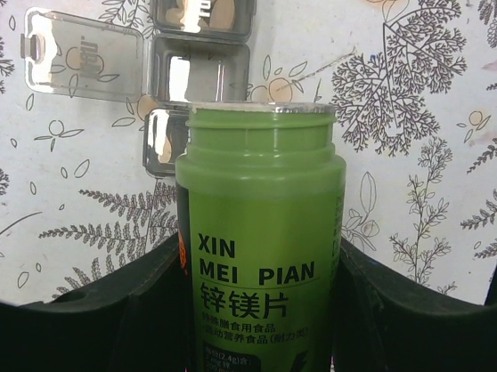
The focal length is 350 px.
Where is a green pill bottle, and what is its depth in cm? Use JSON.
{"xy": [262, 173], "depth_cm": 8.0}
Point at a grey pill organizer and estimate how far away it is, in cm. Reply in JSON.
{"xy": [77, 56], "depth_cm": 15.1}
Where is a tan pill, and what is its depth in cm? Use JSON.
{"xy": [222, 19], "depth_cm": 13.9}
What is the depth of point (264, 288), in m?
0.086
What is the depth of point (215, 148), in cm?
8.4
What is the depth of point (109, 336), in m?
0.062
